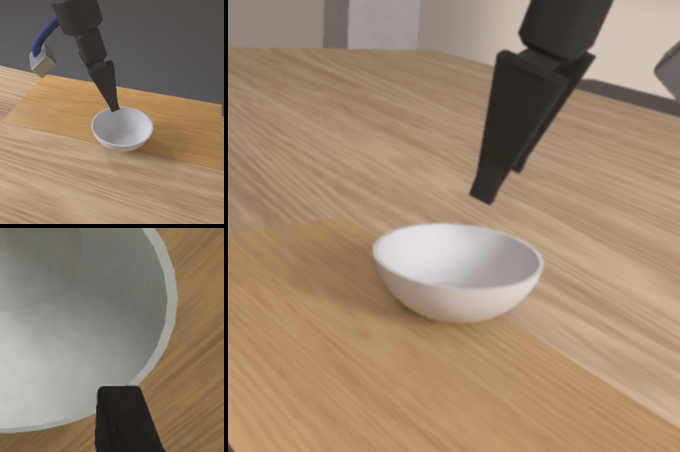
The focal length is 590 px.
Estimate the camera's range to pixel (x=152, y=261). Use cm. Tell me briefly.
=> Somewhere near 18.4 centimeters.
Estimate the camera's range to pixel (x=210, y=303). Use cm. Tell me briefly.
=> Somewhere near 24.0 centimeters.
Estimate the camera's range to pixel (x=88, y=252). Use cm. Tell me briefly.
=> Somewhere near 21.1 centimeters.
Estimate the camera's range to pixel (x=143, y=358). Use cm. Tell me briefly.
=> Somewhere near 20.4 centimeters.
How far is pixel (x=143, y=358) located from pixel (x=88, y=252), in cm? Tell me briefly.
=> Around 4.2 centimeters, point to point.
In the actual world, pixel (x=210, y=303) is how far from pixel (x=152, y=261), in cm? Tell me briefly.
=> My estimate is 6.3 centimeters.
